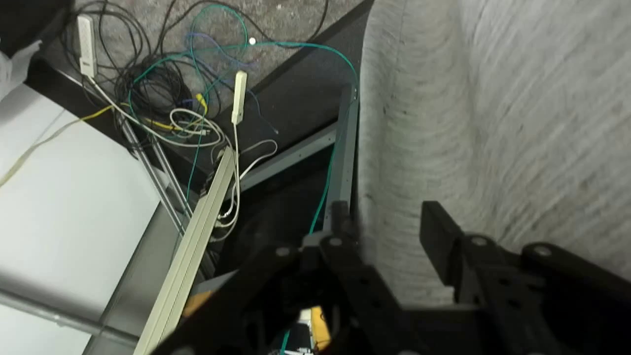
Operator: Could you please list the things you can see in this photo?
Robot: I can see tangled cables, metal bars, a long pale strip, a white panel, a grey fabric-like surface, a rough floor and dark gripper parts.
Operator: Which has more distance from the camera: the point at (64,197) or the spot at (276,256)?
Robot: The point at (64,197) lies farther out.
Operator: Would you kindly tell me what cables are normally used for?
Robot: Cables are normally used to carry electrical power or data between devices.
Operator: When you look at this photo, can you tell me which of the two, the spot at (22,192) or the spot at (137,154), is positioned farther away from the camera that took it?
Robot: The spot at (137,154).
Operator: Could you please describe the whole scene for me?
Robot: The view looks down past dark gripper parts at a grey, fabric-like surface on the right. On the left, a tangle of cables in several colours lies near metal bars, a long pale strip and a white panel. A rough grey floor is visible at the top.
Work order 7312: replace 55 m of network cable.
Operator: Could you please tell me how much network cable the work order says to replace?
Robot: 55 m
